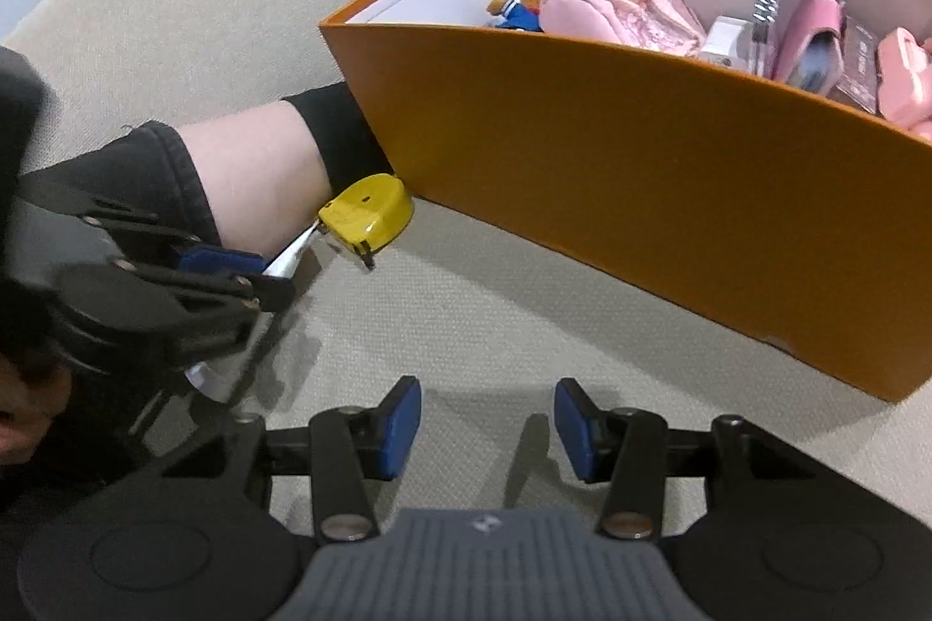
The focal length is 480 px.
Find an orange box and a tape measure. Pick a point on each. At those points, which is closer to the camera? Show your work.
Orange box: pixel (780, 213), depth ≈ 12.5 cm
Tape measure: pixel (370, 213), depth ≈ 27.1 cm
Compare the depths: 12.5 < 27.1
Answer: orange box
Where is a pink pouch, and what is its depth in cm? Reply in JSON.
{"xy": [624, 5], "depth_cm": 23.9}
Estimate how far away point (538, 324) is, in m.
0.22
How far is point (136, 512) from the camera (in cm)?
4.7
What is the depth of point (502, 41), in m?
0.14
